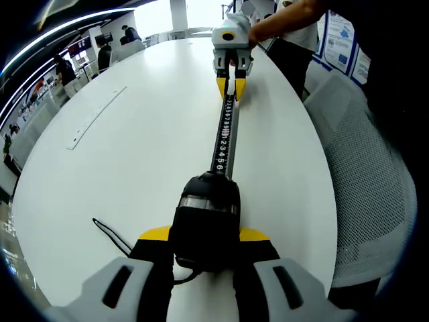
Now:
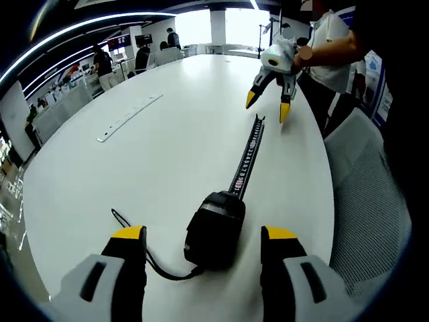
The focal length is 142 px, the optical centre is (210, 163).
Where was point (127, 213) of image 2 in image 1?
[110, 220]
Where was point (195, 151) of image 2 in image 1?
[167, 137]
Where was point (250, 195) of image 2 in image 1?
[235, 173]
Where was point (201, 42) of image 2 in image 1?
[162, 31]
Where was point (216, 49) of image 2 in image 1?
[178, 35]
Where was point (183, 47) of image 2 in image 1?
[144, 38]
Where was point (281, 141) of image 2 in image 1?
[259, 113]
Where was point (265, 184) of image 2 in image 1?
[249, 158]
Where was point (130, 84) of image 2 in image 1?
[93, 84]
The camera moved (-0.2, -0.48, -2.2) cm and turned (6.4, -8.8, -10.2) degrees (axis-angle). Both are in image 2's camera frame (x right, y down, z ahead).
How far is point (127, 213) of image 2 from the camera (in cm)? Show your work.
Match in image 1: (110, 220)
Lens distortion: too large to triangulate
Depth: about 19.1 cm
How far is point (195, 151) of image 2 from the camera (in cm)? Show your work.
Match in image 1: (167, 137)
Lens distortion: small
Without the rotation = (167, 137) rotated by (-6.4, 8.8, 10.2) degrees = (194, 149)
Parallax in y = 149 - 151 = -2 px, too small to triangulate
Depth: about 27.7 cm
